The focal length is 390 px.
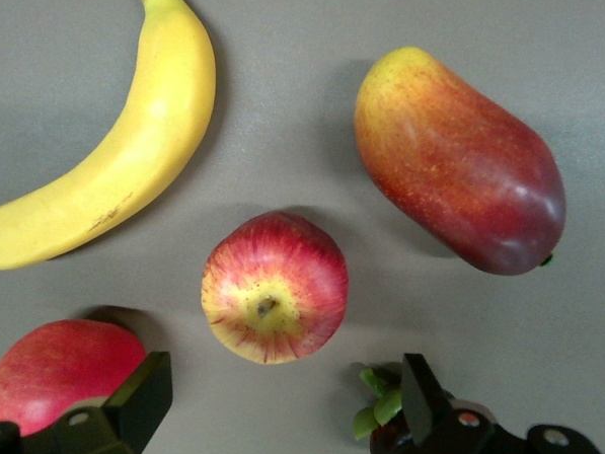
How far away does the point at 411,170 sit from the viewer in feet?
0.549

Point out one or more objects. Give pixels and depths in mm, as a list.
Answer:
- pinkish-red fruit (55, 369): 194 mm
- red-orange mango (458, 161): 160 mm

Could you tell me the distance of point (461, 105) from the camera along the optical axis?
16.2cm

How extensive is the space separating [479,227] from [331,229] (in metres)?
0.085

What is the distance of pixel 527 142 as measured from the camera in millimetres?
162

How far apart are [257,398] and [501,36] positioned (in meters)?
0.255

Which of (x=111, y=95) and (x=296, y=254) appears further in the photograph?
(x=111, y=95)

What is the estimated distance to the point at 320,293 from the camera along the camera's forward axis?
0.558 ft

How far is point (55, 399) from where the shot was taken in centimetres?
18.8

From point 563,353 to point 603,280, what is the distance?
5.0cm

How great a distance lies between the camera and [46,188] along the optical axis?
202 millimetres

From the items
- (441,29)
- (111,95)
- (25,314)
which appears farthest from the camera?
(25,314)

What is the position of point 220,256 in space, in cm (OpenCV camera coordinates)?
(-3.6, 1.3, 17.6)

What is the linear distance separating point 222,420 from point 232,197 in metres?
0.151

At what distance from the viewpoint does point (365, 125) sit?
17.8 centimetres

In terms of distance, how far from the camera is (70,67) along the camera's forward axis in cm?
21.9

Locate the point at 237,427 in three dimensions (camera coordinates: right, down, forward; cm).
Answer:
(-4.3, 13.4, 26.3)

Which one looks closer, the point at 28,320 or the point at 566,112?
the point at 566,112
